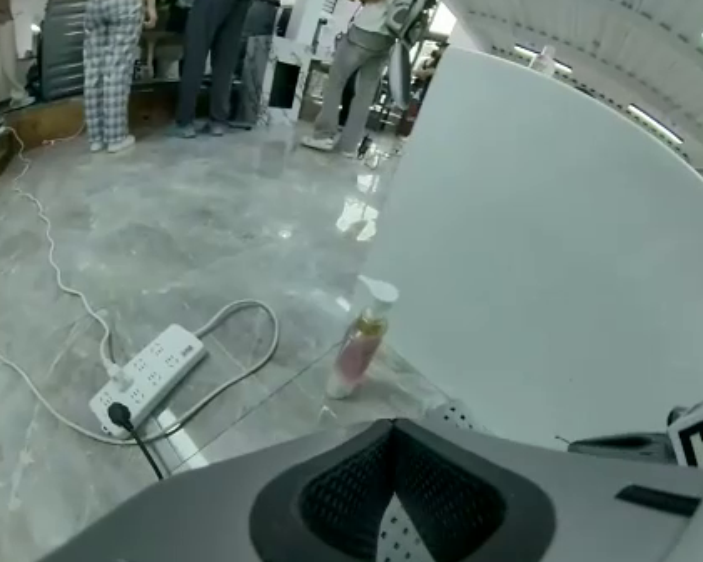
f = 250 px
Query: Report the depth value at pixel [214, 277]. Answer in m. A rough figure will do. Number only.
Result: 0.60
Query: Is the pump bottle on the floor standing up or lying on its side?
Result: Standing upright.
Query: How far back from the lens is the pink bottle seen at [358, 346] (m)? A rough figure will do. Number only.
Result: 0.35
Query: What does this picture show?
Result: It shows a shiny grey floor with a white power strip and a pump bottle on it, beside a large white surface, with several people standing in the background.
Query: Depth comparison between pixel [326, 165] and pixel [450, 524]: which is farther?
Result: pixel [326, 165]
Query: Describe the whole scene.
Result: The camera looks across a glossy, grey marble-patterned floor in an indoor space, with part of a grey device at the bottom of the view. A white power strip with cables and a bottle with a white pump top are on the floor, next to a big, plain white surface on the right. In the background, a few people are standing near some equipment, and lights shine from the ceiling.
